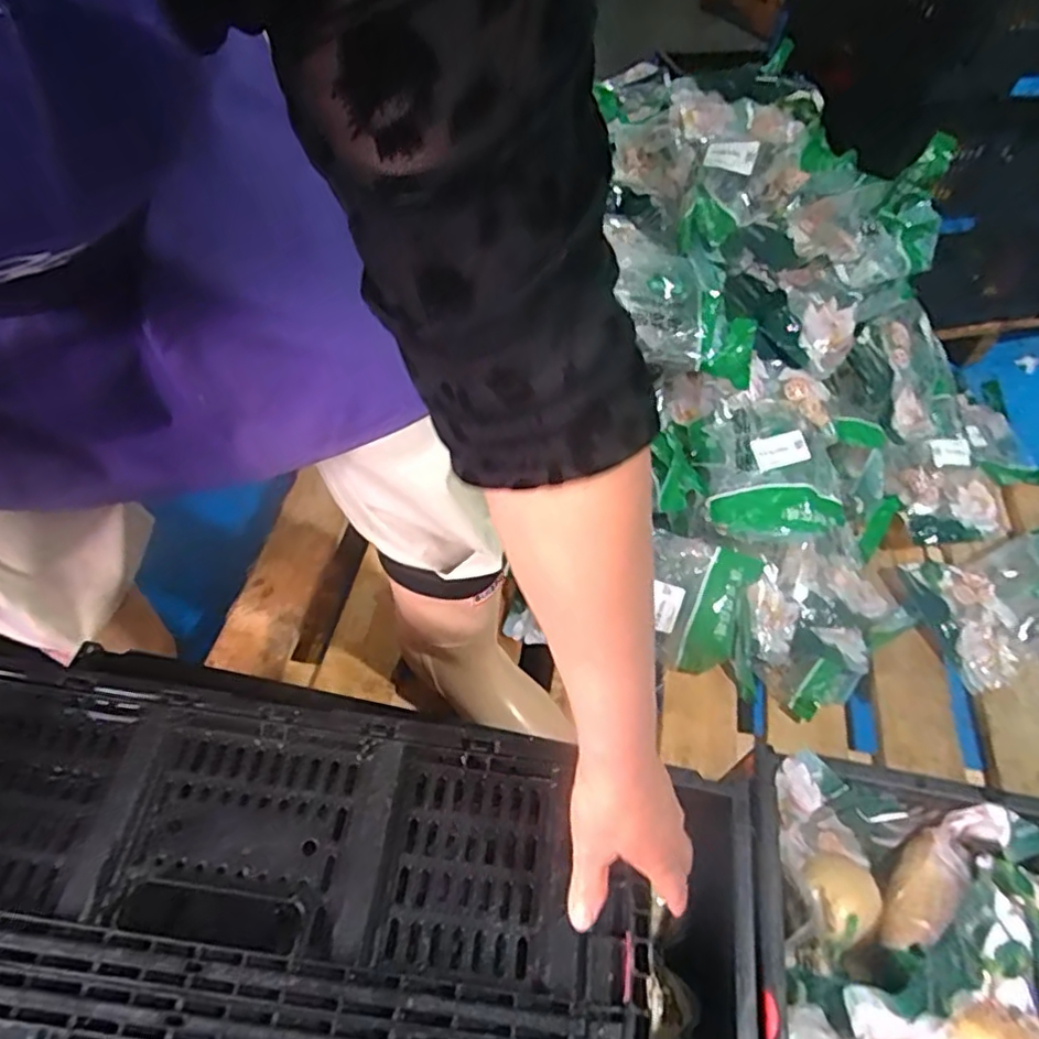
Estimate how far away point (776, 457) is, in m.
0.82
